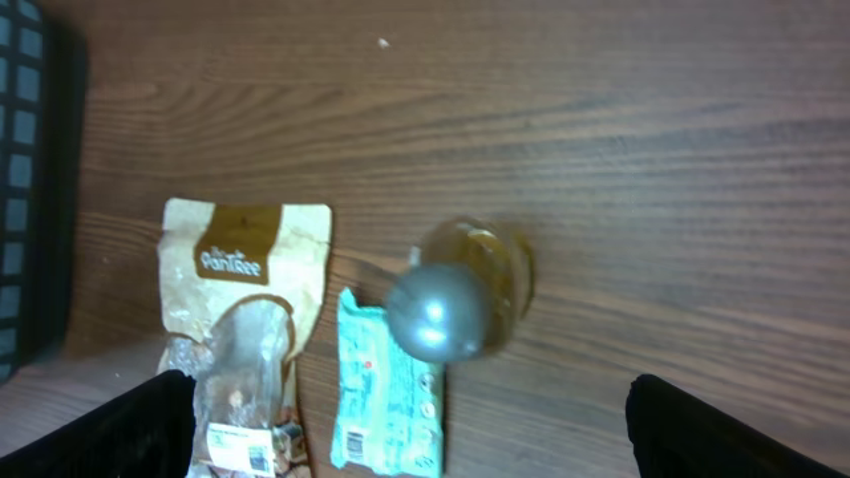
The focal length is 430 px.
From the fingertips, the distance to the Kleenex packet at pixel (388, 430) comes to 21.0 centimetres.
